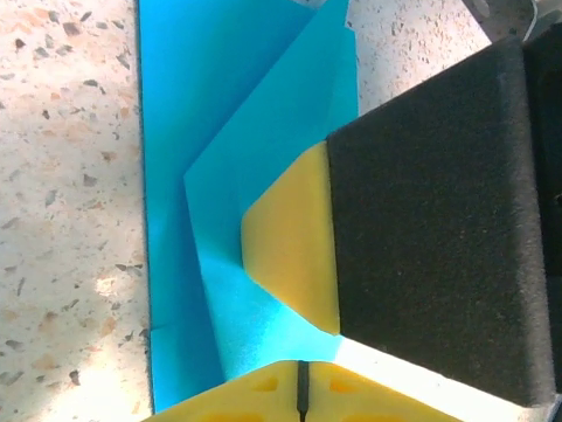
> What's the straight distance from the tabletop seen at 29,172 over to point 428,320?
82 mm
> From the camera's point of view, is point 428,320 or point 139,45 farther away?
point 139,45
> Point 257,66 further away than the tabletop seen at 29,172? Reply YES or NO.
YES
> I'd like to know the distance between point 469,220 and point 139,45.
87 mm
